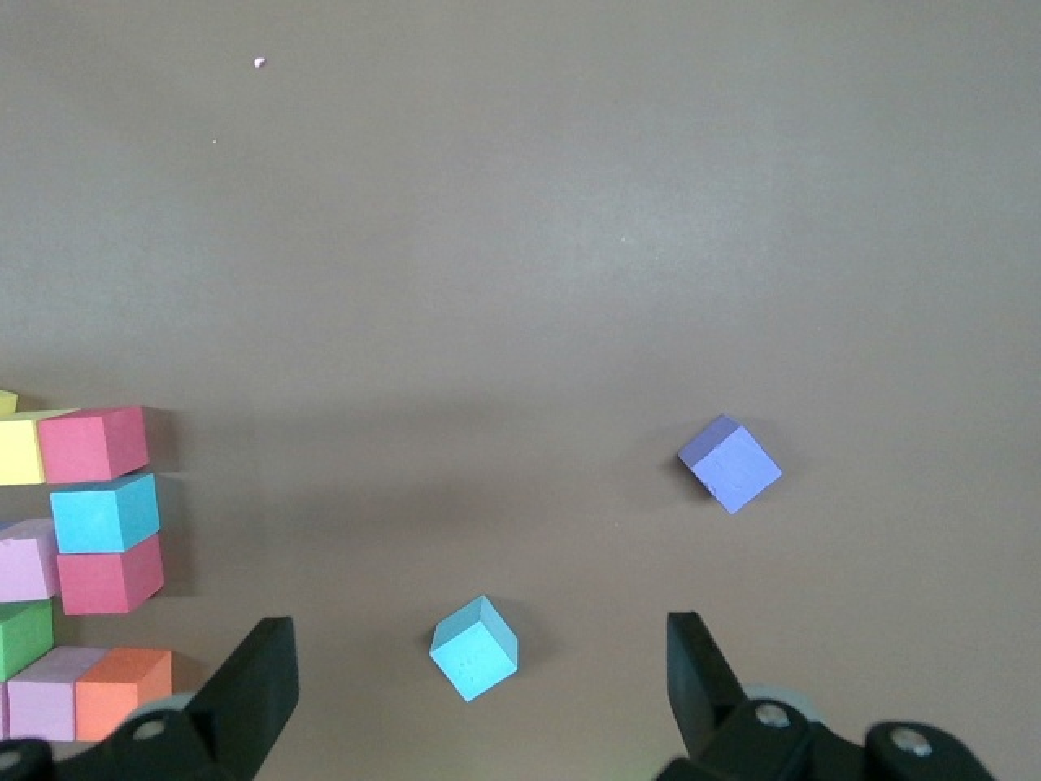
Q: Tell me if the loose cyan cube seen at (475, 645) would slide into a 34mm opening without touching the sides. Answer yes or no.
A: No
